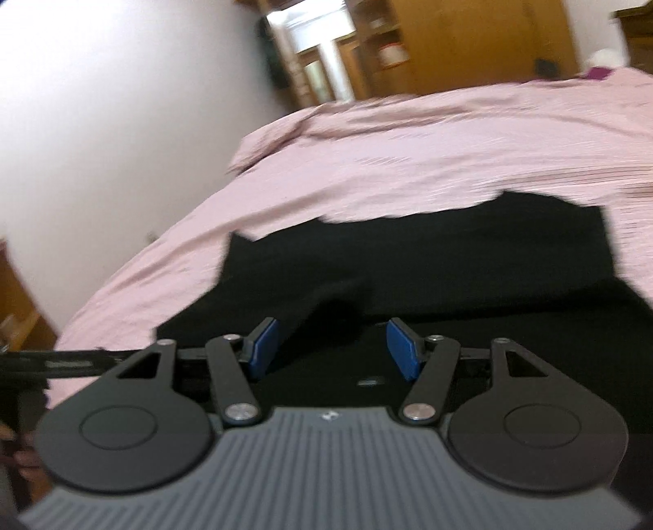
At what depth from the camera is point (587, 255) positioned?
0.688 ft

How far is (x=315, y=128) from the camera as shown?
3.529ft

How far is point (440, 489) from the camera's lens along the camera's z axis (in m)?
0.036

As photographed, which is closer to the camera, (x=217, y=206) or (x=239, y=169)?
(x=217, y=206)

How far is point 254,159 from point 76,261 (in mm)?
1111

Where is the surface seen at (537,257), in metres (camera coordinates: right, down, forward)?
(0.191, 0.003, 0.235)

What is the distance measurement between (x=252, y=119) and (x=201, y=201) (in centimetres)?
106.2

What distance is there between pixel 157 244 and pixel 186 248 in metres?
0.214

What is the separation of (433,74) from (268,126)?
202.2 centimetres

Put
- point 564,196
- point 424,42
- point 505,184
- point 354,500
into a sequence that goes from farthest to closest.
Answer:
point 424,42 → point 505,184 → point 564,196 → point 354,500

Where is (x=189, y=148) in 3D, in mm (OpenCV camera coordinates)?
(-1030, -774, 1931)

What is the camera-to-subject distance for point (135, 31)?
4.431ft

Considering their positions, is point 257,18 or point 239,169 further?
point 257,18

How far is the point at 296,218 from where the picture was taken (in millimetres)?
501

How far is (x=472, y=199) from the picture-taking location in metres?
0.374

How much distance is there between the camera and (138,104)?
1.499 meters

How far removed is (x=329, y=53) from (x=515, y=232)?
12.388ft

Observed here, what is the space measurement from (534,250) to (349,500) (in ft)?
0.940

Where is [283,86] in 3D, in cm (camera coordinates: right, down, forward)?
(-50.7, -177.1, 281.9)

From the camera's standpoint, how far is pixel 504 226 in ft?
0.975

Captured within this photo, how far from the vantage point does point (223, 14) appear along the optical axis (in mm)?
2142

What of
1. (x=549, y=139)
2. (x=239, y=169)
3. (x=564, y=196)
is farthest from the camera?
(x=239, y=169)

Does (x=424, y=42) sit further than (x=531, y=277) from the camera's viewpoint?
Yes
